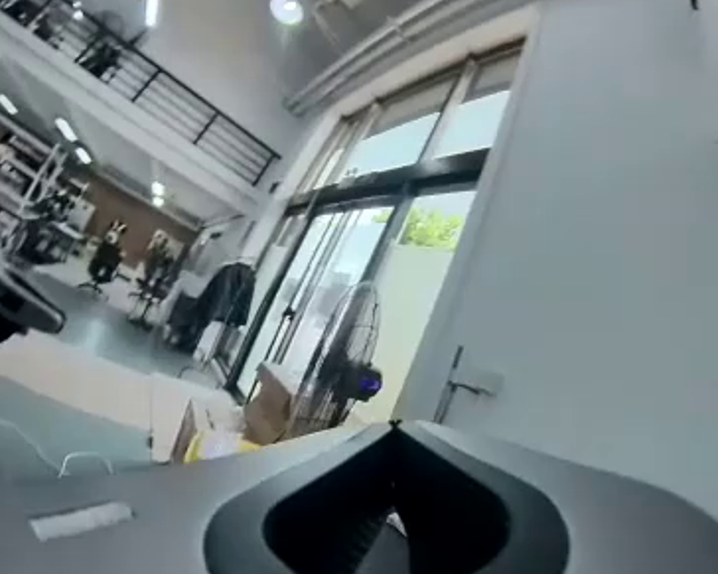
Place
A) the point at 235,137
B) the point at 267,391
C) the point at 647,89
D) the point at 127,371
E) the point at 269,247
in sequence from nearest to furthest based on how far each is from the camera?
1. the point at 647,89
2. the point at 267,391
3. the point at 127,371
4. the point at 269,247
5. the point at 235,137

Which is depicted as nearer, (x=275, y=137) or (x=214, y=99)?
(x=214, y=99)

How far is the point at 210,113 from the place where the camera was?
4.474 metres

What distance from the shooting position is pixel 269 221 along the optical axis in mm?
4334

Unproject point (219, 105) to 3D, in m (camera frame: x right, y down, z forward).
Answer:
(-2.479, -3.097, 4.519)

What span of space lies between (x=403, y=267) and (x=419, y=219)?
1.383ft

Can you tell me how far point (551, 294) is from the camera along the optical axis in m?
0.966

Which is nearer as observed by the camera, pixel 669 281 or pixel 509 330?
pixel 669 281

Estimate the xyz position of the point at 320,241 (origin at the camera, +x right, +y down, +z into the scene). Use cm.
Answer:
(-41.8, -48.6, 319.3)

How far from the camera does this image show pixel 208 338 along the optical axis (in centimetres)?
398.9

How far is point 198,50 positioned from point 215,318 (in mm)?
4623

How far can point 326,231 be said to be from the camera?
320.3 cm

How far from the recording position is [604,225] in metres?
0.890

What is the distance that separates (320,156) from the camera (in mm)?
4527

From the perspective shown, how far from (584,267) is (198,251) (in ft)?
19.539

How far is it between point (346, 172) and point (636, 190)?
10.436ft

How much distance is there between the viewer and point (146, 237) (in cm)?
603.8

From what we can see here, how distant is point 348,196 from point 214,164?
2936 mm

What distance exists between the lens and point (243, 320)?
3.494 meters

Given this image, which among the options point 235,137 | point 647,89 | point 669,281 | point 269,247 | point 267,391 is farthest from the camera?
point 235,137

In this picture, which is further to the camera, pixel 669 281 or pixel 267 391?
pixel 267 391

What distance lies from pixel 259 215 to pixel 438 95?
3018 mm

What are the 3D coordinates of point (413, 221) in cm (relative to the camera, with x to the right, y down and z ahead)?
(42.7, -52.1, 231.2)
